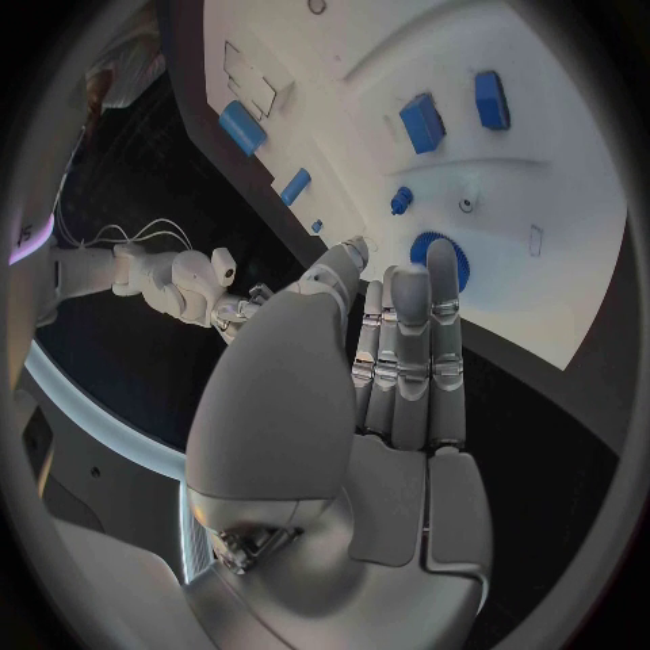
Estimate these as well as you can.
(1) Tell me the distance from the viewpoint to the blue gear @ (462, 267). Round it. Write unknown for anything that's not in the picture.
Solution: ~0.13m.
(2) Locate a small blue peg and estimate the distance from the camera (m). Write unknown for anything that's not in the picture.
Solution: (401, 201), 0.13m
(3) Now determine: pixel (463, 294) or pixel (394, 125), which is farther from the camera?
Solution: Pixel (463, 294).
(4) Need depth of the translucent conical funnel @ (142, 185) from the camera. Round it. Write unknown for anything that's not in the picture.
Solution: unknown
(5) Which object, pixel (459, 249) or pixel (329, 164), has more distance to the camera?
Solution: Pixel (329, 164).
